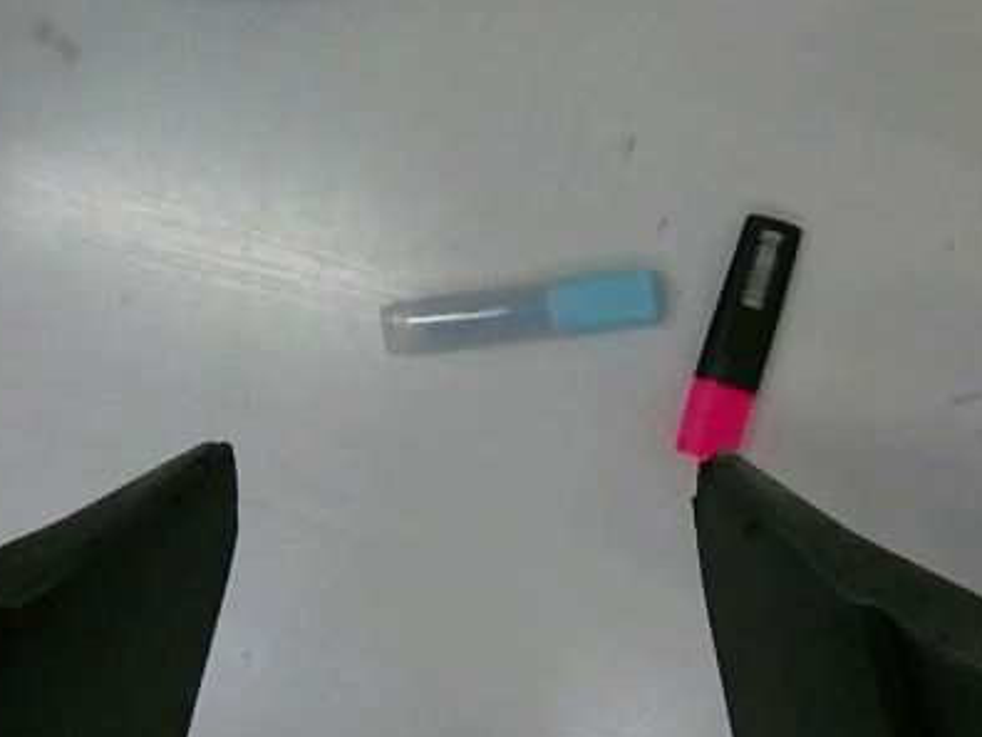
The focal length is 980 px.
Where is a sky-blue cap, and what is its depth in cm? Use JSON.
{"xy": [603, 301], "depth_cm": 40.7}
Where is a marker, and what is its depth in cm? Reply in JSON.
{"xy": [730, 373], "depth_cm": 40.4}
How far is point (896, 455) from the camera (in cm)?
41.6
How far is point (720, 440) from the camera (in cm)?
40.7
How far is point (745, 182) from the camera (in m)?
0.416
